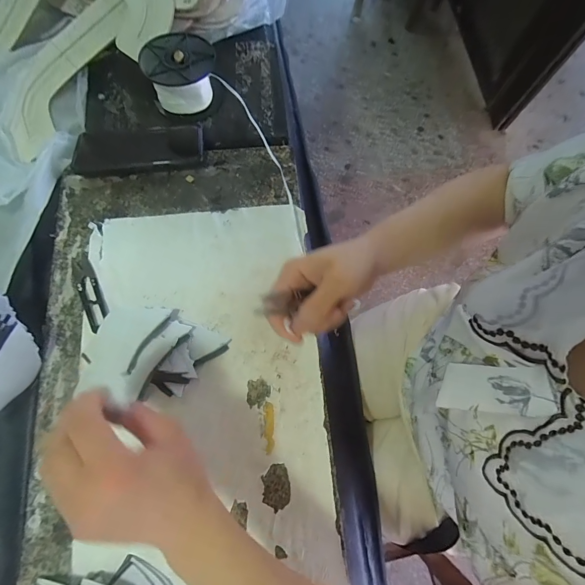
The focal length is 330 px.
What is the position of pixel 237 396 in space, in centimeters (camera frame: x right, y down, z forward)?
(-5.9, 11.1, 35.9)

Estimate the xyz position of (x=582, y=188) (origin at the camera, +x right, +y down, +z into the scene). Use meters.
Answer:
(0.204, -0.073, 0.234)

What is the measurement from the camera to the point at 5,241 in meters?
0.39

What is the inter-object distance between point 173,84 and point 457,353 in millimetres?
449

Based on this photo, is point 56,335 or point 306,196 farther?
point 306,196

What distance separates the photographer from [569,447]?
0.18 m

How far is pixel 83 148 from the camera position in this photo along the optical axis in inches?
17.54

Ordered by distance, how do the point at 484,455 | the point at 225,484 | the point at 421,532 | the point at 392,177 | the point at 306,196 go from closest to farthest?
the point at 484,455, the point at 225,484, the point at 421,532, the point at 306,196, the point at 392,177

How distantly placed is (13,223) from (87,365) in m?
0.20

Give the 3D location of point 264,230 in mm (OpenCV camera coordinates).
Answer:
(-35, -77, 412)

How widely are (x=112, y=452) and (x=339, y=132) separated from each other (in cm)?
153.0

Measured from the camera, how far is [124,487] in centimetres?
20.1

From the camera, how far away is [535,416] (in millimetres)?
206

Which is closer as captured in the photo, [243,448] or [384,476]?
[243,448]

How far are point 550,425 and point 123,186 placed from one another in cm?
48.8

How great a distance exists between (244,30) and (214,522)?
2.172ft

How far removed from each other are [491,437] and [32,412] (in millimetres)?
430

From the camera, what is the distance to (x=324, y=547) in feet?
1.05

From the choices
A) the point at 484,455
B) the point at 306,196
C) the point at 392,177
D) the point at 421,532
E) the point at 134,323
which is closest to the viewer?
the point at 484,455

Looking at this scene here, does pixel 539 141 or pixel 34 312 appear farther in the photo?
pixel 539 141

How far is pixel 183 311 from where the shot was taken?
0.38 meters

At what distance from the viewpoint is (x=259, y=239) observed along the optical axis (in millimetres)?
409

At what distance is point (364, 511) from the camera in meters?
0.46
